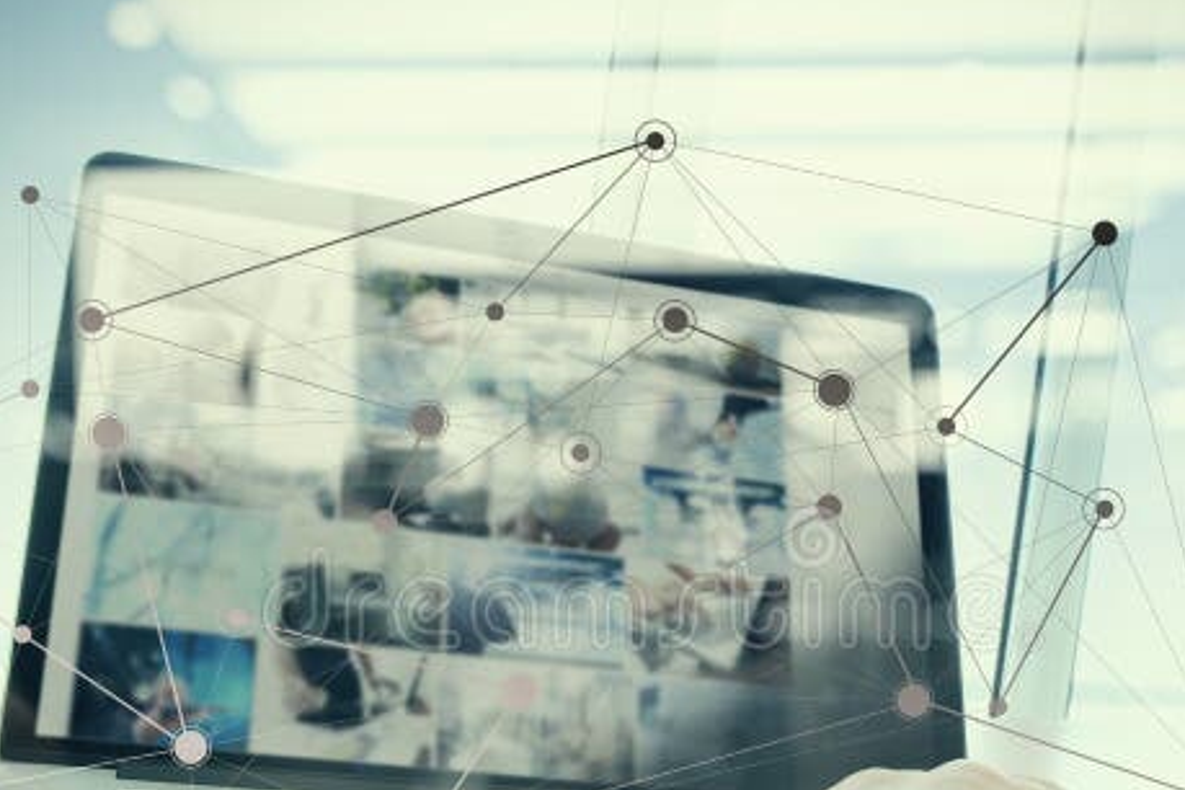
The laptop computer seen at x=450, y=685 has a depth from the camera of 58.0 centimeters.
